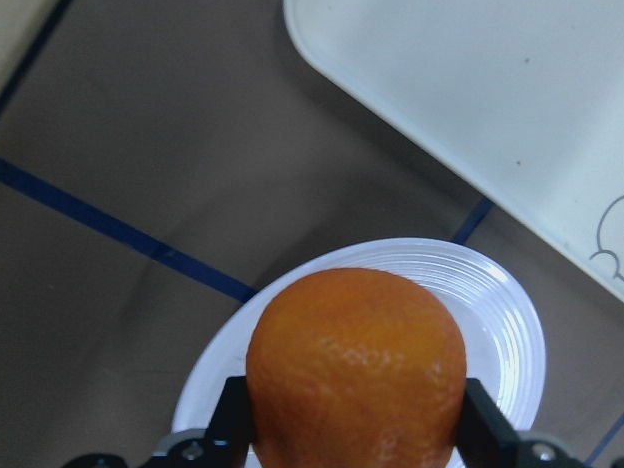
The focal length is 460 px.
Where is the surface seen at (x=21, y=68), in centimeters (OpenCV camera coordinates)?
(-12.3, -7.0, 19.7)

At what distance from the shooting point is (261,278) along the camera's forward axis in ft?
0.836

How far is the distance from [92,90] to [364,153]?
134 mm

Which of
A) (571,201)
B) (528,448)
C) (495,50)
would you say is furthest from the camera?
(571,201)

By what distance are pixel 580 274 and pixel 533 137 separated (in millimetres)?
110

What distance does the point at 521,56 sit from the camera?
25.4cm

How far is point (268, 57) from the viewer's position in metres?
0.223

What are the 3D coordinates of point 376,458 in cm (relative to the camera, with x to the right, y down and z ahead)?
(1.8, 6.3, 13.0)

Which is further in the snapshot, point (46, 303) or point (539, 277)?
point (539, 277)

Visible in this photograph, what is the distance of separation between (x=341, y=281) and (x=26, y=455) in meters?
0.217

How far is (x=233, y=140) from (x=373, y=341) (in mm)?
136

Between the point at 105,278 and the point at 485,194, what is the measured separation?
21.4cm

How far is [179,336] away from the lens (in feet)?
0.828

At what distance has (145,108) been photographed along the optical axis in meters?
0.215

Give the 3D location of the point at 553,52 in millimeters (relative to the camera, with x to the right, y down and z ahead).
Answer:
(135, -101, 258)

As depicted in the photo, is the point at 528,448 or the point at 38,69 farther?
the point at 38,69

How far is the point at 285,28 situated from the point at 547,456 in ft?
0.654

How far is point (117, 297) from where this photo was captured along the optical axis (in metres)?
0.237

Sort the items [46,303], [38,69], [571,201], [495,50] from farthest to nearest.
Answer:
[571,201] > [495,50] > [46,303] > [38,69]

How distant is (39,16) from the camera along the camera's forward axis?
0.628ft

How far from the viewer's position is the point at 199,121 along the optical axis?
223mm

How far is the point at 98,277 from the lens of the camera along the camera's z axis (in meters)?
0.232

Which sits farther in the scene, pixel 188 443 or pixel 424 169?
pixel 424 169
